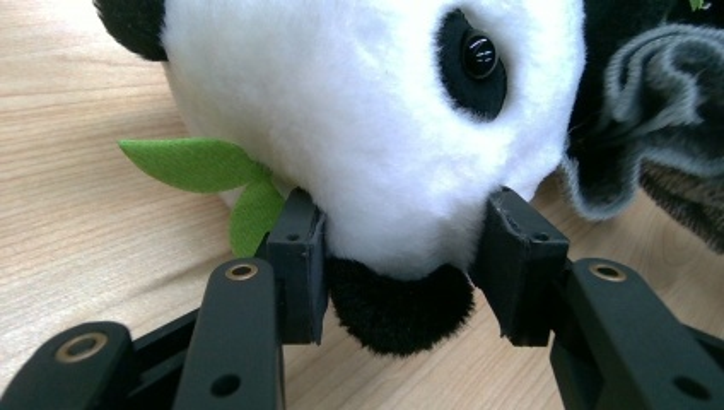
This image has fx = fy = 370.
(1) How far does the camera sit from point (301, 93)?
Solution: 9.0 centimeters.
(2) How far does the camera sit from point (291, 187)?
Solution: 9.7 centimeters.
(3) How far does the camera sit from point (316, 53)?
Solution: 8.6 centimeters.
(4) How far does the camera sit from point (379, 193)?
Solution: 8.1 centimeters.
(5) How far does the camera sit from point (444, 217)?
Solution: 8.5 centimeters.
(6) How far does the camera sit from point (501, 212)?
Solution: 8.2 centimeters.
